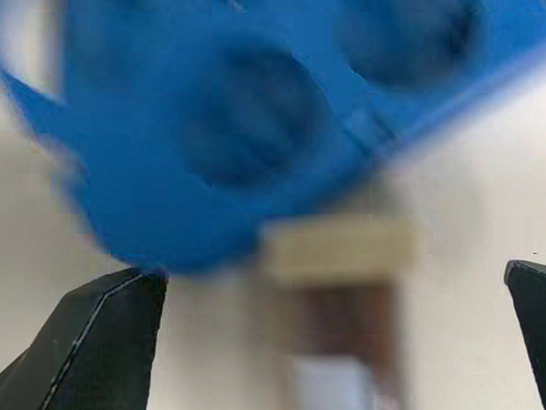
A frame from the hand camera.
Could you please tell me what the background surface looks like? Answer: A plain, pale off-white surface
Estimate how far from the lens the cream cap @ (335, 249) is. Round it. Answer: Its depth is about 0.11 m.
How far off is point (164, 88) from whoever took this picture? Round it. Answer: About 0.10 m.
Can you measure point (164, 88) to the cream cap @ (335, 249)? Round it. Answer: Looks like 0.05 m.
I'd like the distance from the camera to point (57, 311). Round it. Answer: I'd estimate 0.07 m.
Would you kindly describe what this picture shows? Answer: It is a blurry close-up, taken between two dark gripper fingers, of a large blue object with round dark hollows and, below it, an item with a beige top, a reddish-brown body and a whitish patch.
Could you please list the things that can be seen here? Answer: A blue object with round hollows, a blurry beige-topped brown item, and two black gripper fingers
